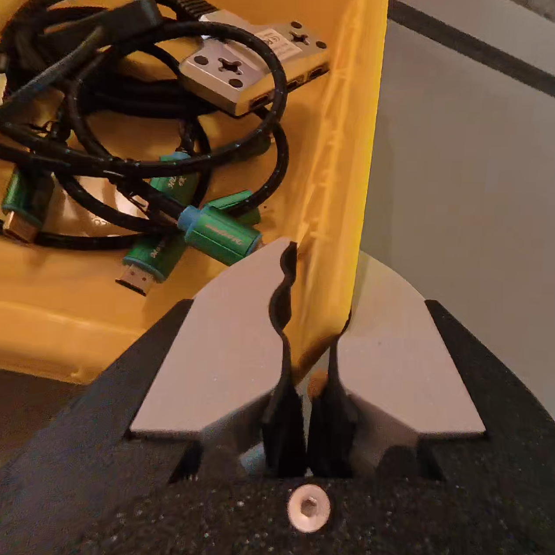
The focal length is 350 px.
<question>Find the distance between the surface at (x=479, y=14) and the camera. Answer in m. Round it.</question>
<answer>About 0.39 m.</answer>
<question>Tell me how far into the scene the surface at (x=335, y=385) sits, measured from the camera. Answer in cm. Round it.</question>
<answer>About 7 cm.</answer>
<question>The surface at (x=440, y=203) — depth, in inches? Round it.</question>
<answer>About 10 in.</answer>
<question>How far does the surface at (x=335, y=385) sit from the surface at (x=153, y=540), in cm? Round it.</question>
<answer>About 4 cm.</answer>
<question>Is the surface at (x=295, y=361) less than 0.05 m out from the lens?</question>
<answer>No.</answer>
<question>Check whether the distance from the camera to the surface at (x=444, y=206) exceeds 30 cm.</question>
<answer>No.</answer>
